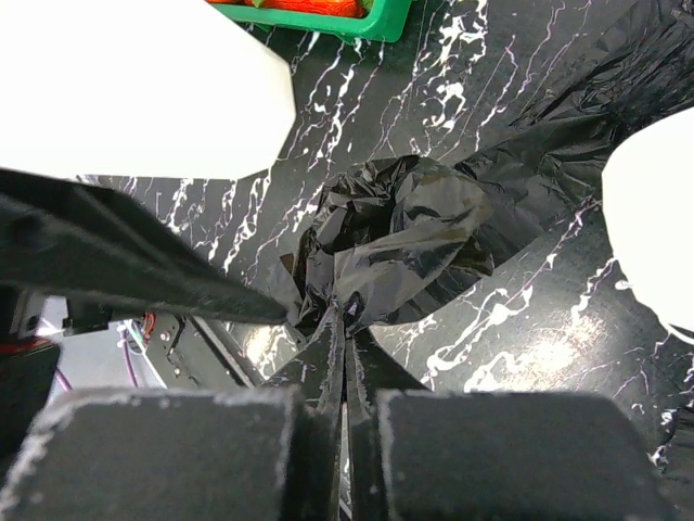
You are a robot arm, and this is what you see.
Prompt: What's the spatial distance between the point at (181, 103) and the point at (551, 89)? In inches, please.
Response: Looks like 12.1 in.

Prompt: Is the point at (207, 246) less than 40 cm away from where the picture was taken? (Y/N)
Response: N

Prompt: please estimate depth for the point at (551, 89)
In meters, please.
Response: I'd estimate 0.329 m.

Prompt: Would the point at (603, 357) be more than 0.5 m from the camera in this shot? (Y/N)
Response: N

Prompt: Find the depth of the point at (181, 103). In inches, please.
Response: Roughly 14.4 in.

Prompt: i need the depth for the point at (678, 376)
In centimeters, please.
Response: The point at (678, 376) sits about 29.6 cm away.

